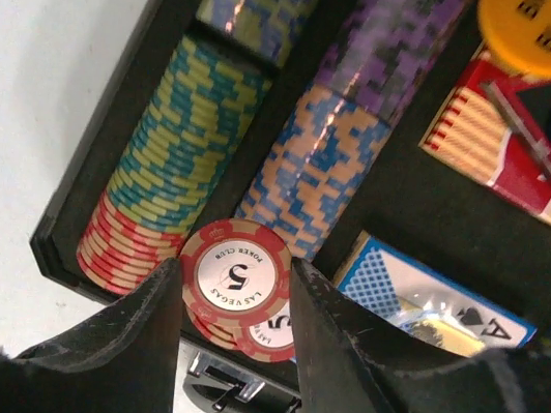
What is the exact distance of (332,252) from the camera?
196mm

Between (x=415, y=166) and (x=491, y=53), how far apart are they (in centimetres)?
4.9

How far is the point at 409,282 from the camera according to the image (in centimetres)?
19.3

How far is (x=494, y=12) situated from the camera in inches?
6.64

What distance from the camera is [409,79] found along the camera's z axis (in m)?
0.169

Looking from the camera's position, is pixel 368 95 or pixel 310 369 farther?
pixel 368 95

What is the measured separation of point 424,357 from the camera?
71 millimetres

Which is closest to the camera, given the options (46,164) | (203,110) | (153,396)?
(153,396)

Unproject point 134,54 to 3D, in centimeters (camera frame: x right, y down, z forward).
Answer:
(-5.5, -5.9, 16.9)

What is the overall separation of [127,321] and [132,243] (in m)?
0.086

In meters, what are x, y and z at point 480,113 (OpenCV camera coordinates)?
(0.079, -0.036, 0.181)

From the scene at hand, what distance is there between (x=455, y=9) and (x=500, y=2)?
17 millimetres

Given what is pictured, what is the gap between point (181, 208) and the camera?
0.171 metres

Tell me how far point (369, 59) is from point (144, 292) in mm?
115

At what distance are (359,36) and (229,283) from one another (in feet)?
0.329

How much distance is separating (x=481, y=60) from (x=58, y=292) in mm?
233

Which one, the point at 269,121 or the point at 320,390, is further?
the point at 269,121

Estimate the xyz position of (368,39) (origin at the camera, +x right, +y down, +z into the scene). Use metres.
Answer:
(0.033, -0.060, 0.165)

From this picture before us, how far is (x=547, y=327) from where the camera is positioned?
0.708 ft

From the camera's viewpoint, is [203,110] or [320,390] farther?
[203,110]

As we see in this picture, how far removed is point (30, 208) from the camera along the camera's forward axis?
226 mm

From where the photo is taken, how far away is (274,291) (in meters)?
0.151

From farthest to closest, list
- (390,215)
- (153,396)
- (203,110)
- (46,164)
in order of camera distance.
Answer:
(46,164)
(390,215)
(203,110)
(153,396)
